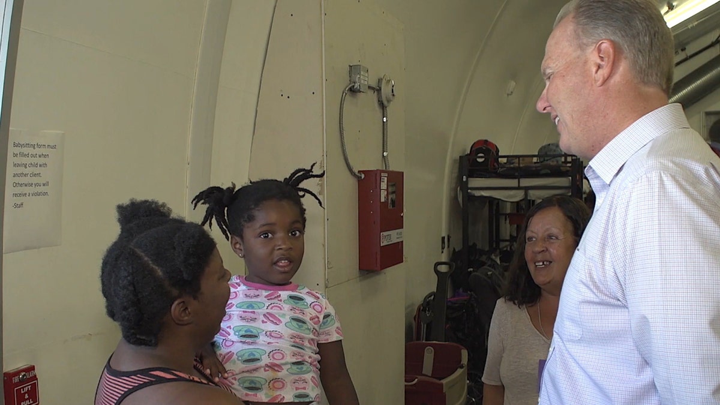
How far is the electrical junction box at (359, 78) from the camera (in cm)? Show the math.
Endpoints: (358, 64), (358, 92)
True size ≈ 11.6 cm
Size in the image = 92 - 64 = 28 px
Focal length ≈ 520 px
Depth = focal length · true size / size in the image = 520 · 11.6 / 28 = 215.4 cm
